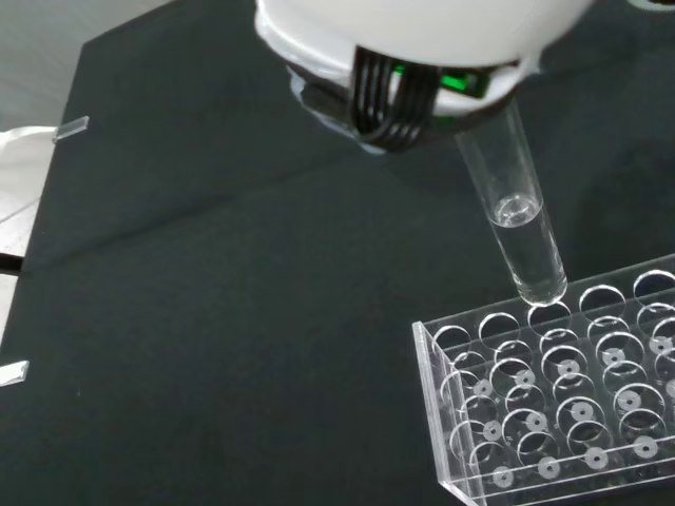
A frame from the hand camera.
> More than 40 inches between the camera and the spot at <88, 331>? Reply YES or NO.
NO
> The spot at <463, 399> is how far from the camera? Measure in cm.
Close to 35.9 centimeters.
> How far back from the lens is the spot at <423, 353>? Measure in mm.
About 316 millimeters.
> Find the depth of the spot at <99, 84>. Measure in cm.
73.0 centimeters from the camera.
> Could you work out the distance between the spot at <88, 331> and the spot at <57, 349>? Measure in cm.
Just about 3.2 centimeters.
